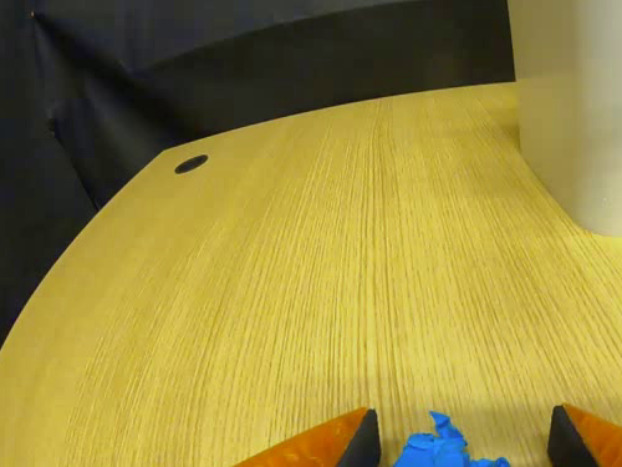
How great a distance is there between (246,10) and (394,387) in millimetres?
638

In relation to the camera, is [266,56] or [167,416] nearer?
[167,416]

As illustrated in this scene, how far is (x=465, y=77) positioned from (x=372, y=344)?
538 millimetres

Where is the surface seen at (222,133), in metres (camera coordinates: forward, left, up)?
(0.680, 0.169, 0.194)

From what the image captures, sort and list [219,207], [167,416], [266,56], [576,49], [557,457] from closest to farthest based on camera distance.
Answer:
1. [557,457]
2. [576,49]
3. [167,416]
4. [219,207]
5. [266,56]

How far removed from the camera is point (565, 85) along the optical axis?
0.563 ft

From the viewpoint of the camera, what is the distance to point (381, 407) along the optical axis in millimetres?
158

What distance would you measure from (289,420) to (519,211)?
0.700 feet

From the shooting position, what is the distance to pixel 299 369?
0.19 metres

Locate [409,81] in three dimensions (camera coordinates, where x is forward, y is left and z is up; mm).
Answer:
(576, -137, 274)

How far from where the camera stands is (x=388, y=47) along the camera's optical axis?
0.55 metres

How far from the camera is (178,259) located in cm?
33.2

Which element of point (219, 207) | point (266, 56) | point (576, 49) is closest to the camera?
point (576, 49)

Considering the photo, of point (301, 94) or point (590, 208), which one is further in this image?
point (301, 94)

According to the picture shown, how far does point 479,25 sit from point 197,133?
51.2 centimetres

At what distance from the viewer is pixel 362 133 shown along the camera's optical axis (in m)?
0.47

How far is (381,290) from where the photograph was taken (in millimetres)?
222

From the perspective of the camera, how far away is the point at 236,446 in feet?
0.54

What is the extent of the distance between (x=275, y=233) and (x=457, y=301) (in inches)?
6.53

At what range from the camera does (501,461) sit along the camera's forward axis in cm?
11.1

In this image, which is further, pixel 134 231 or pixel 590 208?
pixel 134 231

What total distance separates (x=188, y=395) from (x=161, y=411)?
22 millimetres

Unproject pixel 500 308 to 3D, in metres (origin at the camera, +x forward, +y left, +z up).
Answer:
(0.181, -0.095, -0.044)
